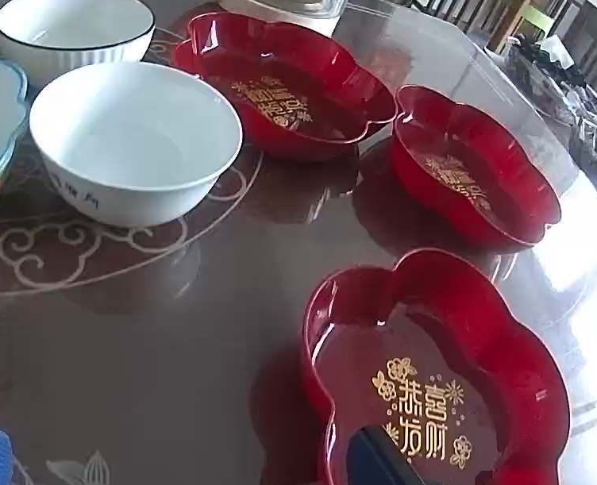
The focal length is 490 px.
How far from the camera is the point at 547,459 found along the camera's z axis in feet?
0.77

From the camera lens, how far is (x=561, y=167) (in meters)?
0.56

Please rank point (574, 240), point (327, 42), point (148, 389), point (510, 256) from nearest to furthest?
point (148, 389) < point (510, 256) < point (327, 42) < point (574, 240)

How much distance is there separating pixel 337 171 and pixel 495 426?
20.7 centimetres

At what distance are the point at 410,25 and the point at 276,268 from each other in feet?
1.82

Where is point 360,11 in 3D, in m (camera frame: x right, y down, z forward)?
(0.103, -0.323, 0.635)

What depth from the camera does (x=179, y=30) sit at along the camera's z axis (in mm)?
430

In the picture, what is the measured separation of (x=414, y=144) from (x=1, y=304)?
13.61 inches

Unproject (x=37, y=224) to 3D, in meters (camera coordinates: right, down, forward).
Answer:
(-0.142, -0.013, 0.241)

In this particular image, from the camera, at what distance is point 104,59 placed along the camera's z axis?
0.899 ft

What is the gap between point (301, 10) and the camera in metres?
0.48

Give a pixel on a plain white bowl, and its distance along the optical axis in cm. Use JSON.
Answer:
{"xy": [136, 142], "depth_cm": 27.6}

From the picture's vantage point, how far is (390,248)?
33.1cm

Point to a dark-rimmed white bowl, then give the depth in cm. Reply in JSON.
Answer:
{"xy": [75, 28], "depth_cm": 32.6}

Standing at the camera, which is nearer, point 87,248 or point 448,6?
point 87,248

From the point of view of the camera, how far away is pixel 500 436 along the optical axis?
0.860 ft

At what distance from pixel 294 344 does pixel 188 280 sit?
66 millimetres

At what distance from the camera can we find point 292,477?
0.685 feet

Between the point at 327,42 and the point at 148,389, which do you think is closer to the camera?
the point at 148,389
